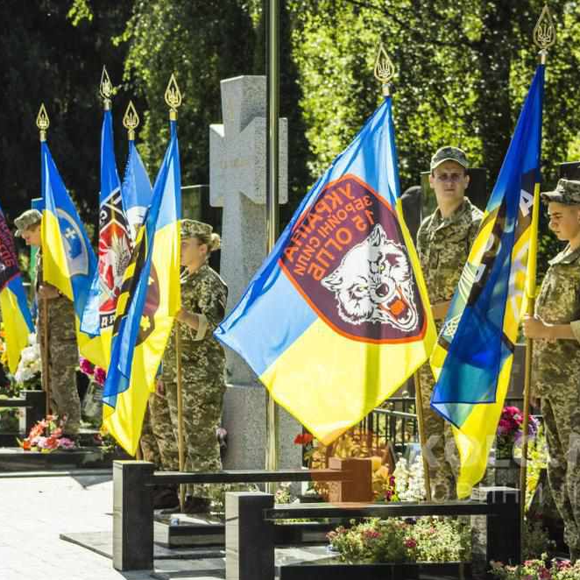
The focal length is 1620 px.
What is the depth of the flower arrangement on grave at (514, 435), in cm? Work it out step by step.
Endpoints: (512, 405), (512, 460)
Physical size ≈ 33.6 cm
Size in pixels = 460 − 405 = 55 px
Depth = focal length × physical size ÷ size in pixels = 1620 × 33.6 ÷ 55 = 989.7 cm
